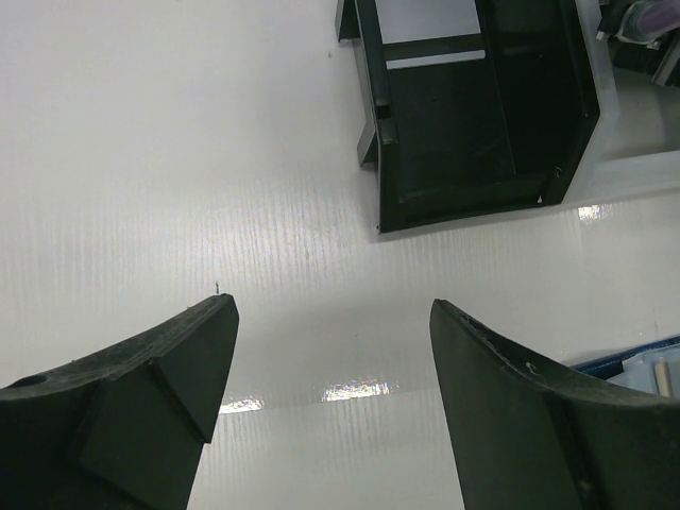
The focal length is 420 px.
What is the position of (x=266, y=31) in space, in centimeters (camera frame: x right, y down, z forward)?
(-5.5, -15.9, 28.9)

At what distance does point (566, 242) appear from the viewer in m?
0.295

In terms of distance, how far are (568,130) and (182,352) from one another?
0.757ft

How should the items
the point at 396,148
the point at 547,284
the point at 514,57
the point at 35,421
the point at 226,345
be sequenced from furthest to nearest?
the point at 547,284 > the point at 514,57 > the point at 396,148 > the point at 226,345 > the point at 35,421

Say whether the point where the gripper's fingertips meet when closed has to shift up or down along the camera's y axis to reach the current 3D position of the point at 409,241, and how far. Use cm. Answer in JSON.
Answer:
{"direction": "up", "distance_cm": 2.8}

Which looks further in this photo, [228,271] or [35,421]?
[228,271]

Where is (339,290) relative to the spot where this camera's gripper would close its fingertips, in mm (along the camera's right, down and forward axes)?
(1, 5, 132)

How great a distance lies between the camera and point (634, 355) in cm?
29.3

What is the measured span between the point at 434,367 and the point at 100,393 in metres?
0.242

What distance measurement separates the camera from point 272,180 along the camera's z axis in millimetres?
282

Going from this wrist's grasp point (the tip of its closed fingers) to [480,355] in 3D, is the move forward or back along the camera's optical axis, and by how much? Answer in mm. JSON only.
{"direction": "back", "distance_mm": 58}

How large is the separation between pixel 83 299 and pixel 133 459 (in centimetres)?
23.1

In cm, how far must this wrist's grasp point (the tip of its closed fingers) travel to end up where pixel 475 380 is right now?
6.6

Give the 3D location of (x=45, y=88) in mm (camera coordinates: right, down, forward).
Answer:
(-201, -114, 276)

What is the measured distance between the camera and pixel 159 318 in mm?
272

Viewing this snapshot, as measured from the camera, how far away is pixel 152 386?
86 millimetres

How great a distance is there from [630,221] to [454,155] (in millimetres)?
140

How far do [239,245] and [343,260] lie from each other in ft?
0.231

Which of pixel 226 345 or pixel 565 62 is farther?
pixel 565 62

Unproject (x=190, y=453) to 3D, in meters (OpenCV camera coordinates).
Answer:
(-0.040, 0.051, 0.108)

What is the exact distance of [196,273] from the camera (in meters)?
0.275

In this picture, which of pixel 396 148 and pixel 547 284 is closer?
pixel 396 148

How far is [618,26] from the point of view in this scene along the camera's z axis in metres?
0.193

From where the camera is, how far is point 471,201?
25.4 cm

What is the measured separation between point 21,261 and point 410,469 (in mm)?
290

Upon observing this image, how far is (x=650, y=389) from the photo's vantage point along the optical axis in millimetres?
292

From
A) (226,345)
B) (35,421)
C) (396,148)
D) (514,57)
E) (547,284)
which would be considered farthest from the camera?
(547,284)
